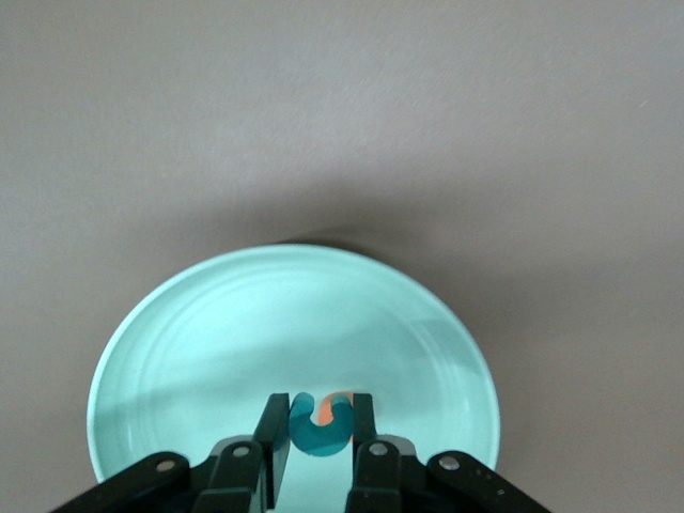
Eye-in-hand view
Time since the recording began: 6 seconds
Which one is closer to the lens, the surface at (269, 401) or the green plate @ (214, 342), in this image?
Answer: The surface at (269, 401)
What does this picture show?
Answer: A black two-fingered gripper holds a small curved teal piece, with a bit of orange behind it, over a light turquoise plate on a plain grey surface.
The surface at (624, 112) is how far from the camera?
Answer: ~7.7 inches
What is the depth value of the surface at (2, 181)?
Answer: ~7.6 inches
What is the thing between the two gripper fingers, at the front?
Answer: It is a small, curved teal piece shaped like a U.
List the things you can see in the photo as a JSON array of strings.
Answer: ["light turquoise plate", "black gripper fingers", "curved teal piece", "orange piece", "grey surface"]
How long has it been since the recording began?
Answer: It has been 6 seconds since the recording began.
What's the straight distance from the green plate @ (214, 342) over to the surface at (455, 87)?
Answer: ~6.6 inches
